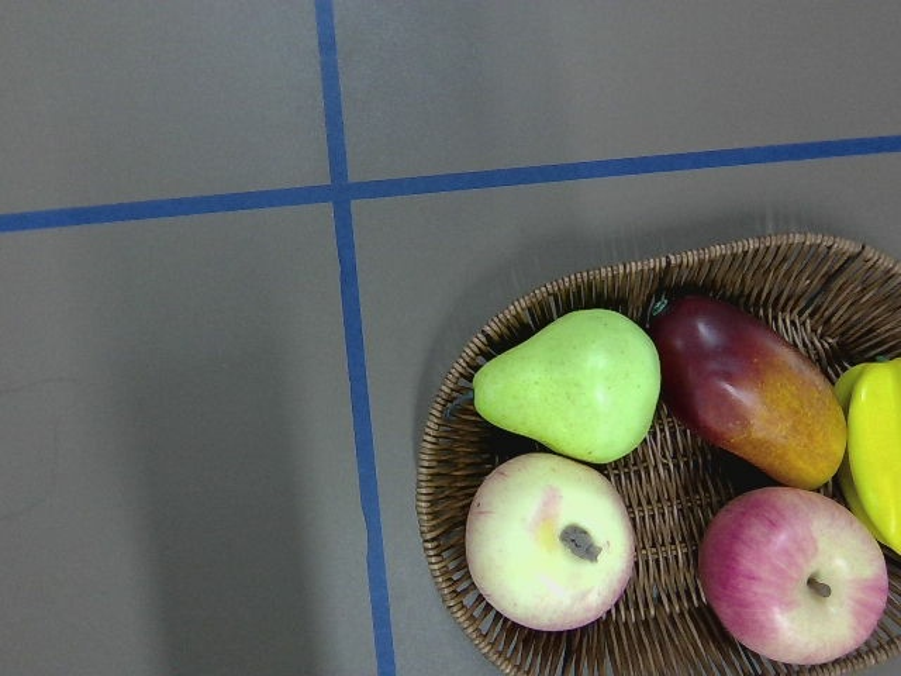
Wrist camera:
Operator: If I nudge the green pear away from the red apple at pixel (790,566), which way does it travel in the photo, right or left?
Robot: Left.
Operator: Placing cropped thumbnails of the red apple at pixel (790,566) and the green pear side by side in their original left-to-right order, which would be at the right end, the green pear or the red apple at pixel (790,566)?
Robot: The red apple.
